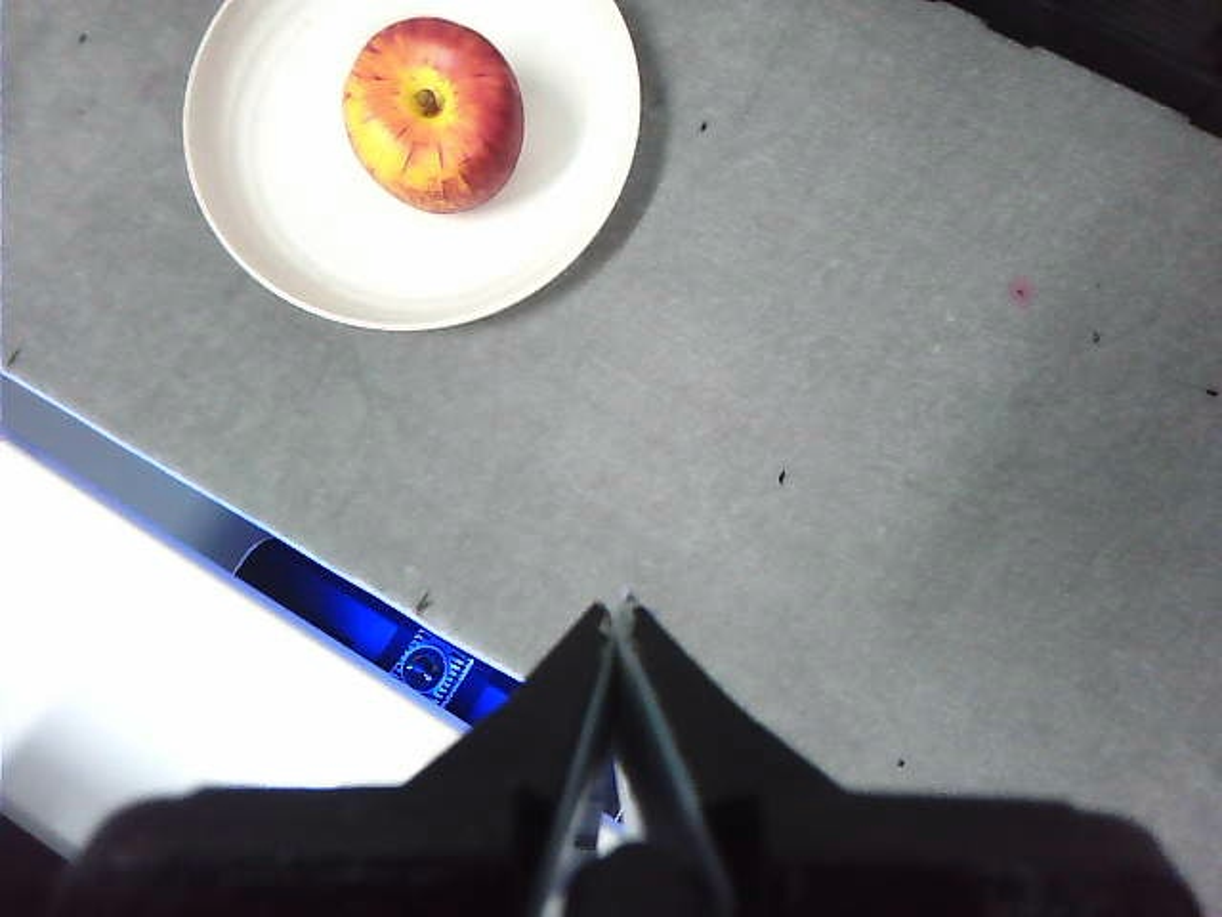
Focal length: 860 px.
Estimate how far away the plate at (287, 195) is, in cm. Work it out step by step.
Physical size ≈ 19.1 cm
Opposite edges: (188, 164), (629, 164)
Apparent size = 629 − 188 = 441 px
Distance from the camera = focal length × physical size ÷ apparent size = 860 × 19.1 ÷ 441 = 37.2 cm
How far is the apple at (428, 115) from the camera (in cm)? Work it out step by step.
Physical size ≈ 6.9 cm
Opposite edges: (344, 115), (522, 115)
Apparent size = 522 − 344 = 178 px
Distance from the camera = focal length × physical size ÷ apparent size = 860 × 6.9 ÷ 178 = 33.3 cm
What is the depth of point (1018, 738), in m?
0.349
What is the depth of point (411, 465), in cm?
37.5
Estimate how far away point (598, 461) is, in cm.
37.3
